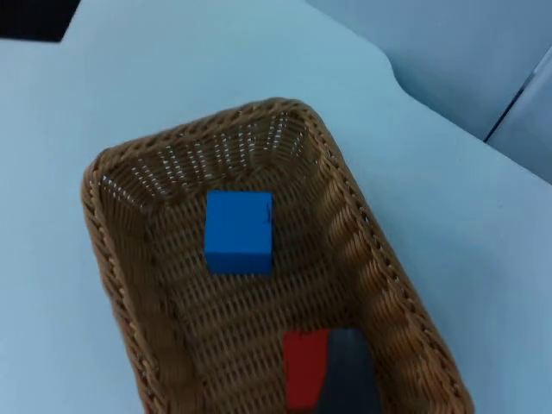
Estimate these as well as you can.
Prompt: Please report the distance between the lens and the surface at (124, 394).
(A) 0.40m
(B) 0.61m
(C) 0.17m
(D) 0.26m
Response: A

Prompt: What is the distance between the camera and the blue cube at (240, 231)?
(A) 0.38m
(B) 0.20m
Response: A

Prompt: The surface at (50, 303) or the red cube at (303, 366): which one is farther away from the camera?
(A) the surface at (50, 303)
(B) the red cube at (303, 366)
Response: A

Prompt: how far is it the red cube at (303, 366) to the blue cube at (240, 231)
(A) 0.19m
(B) 0.10m
Response: B

Prompt: Please report the distance between the lens and the surface at (217, 371).
(A) 0.12m
(B) 0.27m
(C) 0.40m
(D) 0.18m
Response: C

